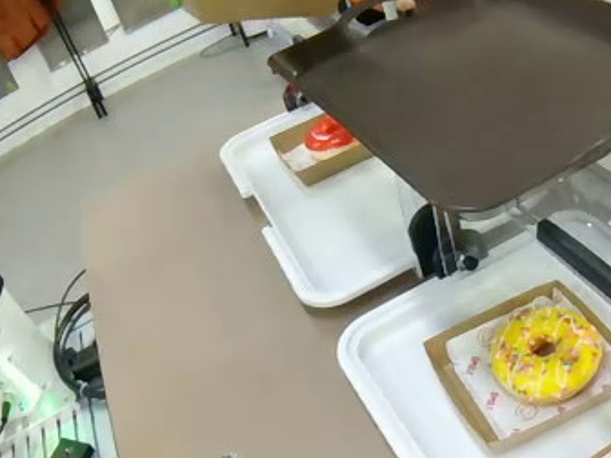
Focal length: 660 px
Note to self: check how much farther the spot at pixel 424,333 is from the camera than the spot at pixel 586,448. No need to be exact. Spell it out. Fifteen centimetres.
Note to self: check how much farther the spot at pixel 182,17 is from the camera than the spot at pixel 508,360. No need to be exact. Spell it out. Three hundred fifty-one centimetres.
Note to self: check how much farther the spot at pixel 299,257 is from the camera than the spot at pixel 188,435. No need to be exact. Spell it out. Fourteen centimetres.
